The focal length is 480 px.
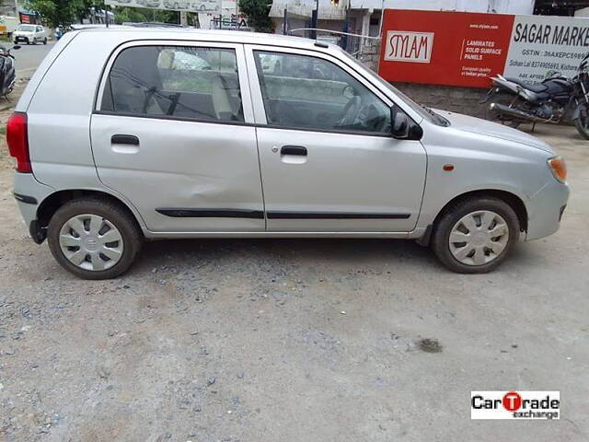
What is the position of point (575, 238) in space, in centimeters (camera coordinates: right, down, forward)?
(276, 17, 468)

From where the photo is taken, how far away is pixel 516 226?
3.74 metres

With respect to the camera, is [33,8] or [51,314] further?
[33,8]

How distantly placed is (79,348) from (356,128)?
7.74 feet

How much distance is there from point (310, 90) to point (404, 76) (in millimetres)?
6831

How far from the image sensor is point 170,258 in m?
4.02

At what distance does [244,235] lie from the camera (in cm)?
368

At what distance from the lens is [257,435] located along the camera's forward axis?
2.29m

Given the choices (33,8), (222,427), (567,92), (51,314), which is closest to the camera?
(222,427)

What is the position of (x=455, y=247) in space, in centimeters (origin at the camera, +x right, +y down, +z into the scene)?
(127, 21, 378)

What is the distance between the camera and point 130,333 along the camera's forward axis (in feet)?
9.95

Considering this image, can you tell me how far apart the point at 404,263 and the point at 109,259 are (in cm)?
236

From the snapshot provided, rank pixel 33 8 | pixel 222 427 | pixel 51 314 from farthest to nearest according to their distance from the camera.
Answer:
pixel 33 8 > pixel 51 314 > pixel 222 427

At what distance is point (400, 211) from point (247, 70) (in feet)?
5.07

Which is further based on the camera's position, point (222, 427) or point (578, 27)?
point (578, 27)

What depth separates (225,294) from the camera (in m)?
3.49

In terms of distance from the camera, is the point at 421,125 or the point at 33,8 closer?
the point at 421,125

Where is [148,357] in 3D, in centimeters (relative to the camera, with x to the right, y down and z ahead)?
(-86, 81, 281)

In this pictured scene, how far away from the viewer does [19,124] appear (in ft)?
10.5

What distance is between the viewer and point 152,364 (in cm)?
276

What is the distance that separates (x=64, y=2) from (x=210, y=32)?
24061 mm

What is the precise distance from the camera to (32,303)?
11.0 feet

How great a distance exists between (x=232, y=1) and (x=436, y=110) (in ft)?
32.3
